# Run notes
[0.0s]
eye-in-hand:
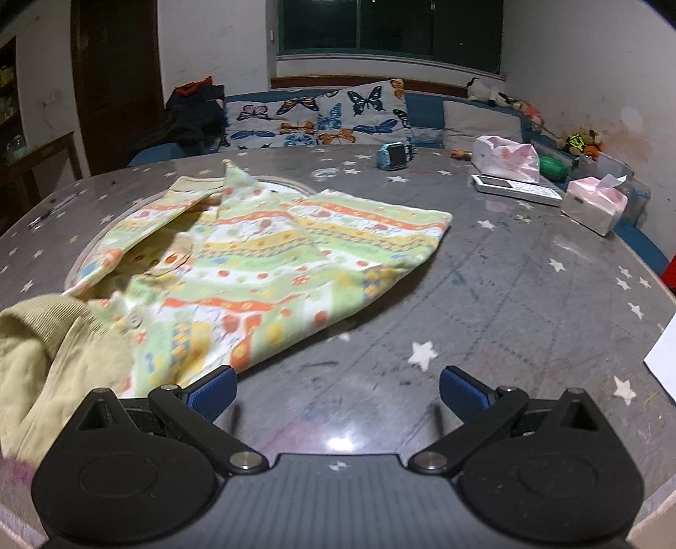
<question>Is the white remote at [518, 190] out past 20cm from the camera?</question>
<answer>yep</answer>
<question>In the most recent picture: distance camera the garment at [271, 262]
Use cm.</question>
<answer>Roughly 26.5cm from the viewpoint.</answer>
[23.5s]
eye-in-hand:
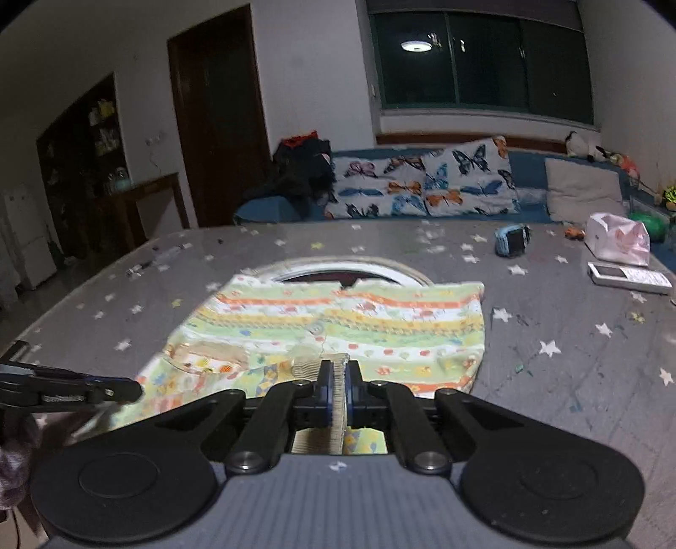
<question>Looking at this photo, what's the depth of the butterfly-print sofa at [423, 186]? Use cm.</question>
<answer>182.7cm, roughly.</answer>
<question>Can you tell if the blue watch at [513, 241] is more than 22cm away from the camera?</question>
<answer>yep</answer>
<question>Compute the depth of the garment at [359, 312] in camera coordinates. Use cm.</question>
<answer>The camera is 34.3cm from the garment at [359, 312].</answer>
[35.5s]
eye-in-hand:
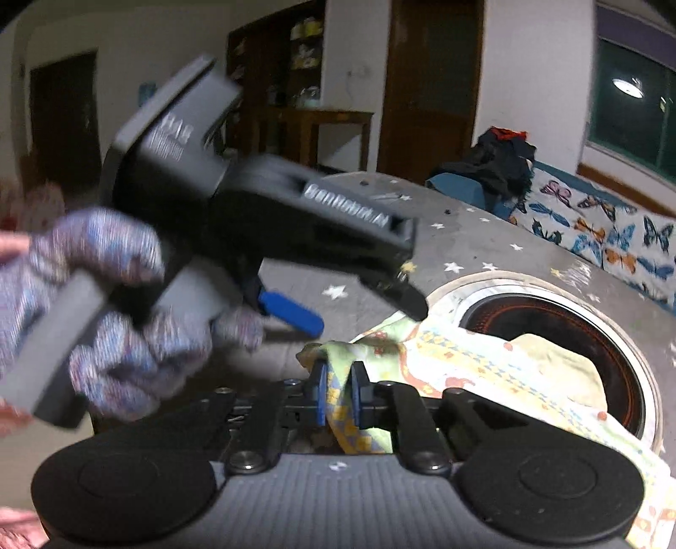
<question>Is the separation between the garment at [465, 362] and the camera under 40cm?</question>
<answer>yep</answer>
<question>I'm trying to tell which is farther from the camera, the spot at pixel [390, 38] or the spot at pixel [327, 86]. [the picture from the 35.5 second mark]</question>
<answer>The spot at pixel [327, 86] is farther.</answer>
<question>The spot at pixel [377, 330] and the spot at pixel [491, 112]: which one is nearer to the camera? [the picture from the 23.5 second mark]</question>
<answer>It looks like the spot at pixel [377, 330] is nearer.</answer>
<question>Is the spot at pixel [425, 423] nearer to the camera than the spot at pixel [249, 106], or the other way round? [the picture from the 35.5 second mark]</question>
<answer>That would be the spot at pixel [425, 423].</answer>
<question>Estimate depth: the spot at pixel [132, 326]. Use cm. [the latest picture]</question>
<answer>11.2cm or so.</answer>
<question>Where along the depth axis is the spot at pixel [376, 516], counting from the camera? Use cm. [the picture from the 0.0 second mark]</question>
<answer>Roughly 4.2cm.</answer>
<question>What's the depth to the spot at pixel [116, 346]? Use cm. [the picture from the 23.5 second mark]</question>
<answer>I'd say 32.9cm.</answer>
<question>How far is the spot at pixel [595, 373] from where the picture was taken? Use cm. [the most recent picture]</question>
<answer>The camera is 22.1cm from the spot at pixel [595, 373].</answer>
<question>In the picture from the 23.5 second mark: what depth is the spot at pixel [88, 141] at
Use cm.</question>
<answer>255.6cm, roughly.</answer>
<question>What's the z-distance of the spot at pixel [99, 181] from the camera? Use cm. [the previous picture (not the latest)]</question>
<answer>The depth is 277.4cm.</answer>
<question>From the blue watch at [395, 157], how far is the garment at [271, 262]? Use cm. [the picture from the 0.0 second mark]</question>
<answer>It comes to 31.1cm.</answer>
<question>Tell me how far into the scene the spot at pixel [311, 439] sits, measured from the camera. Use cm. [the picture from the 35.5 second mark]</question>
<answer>The camera is 17.3cm from the spot at pixel [311, 439].</answer>
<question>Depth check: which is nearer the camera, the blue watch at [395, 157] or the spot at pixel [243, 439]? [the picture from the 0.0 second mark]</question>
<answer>The nearer one is the spot at pixel [243, 439].</answer>
